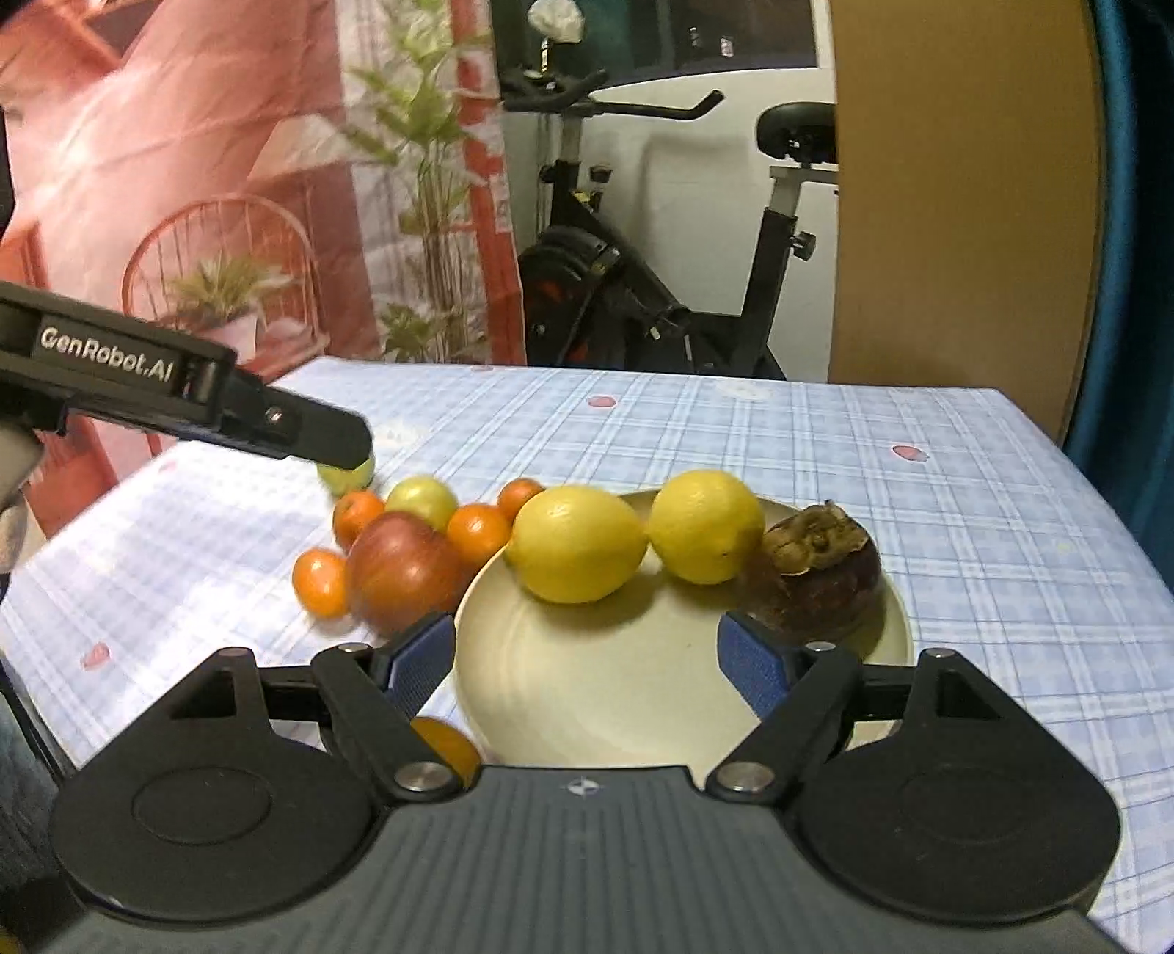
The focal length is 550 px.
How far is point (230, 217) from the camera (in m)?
0.757
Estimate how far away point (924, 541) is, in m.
0.274
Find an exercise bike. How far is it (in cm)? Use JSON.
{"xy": [596, 306], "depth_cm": 124.7}
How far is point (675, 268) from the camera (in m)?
1.356
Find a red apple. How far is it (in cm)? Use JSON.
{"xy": [405, 571], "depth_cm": 22.6}
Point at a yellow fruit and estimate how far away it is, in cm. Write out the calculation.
Position in the image: (706, 525)
Opposite edges: (669, 572), (738, 480)
Size in the image = sqrt((738 - 669)^2 + (572 - 480)^2) = 115 px
Actual size: about 5.2 cm
Distance from the camera = focal length * actual size / size in the image = 550 * 5.2 / 115 = 24.9 cm
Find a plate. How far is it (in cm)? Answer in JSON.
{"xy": [617, 680], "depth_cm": 21.7}
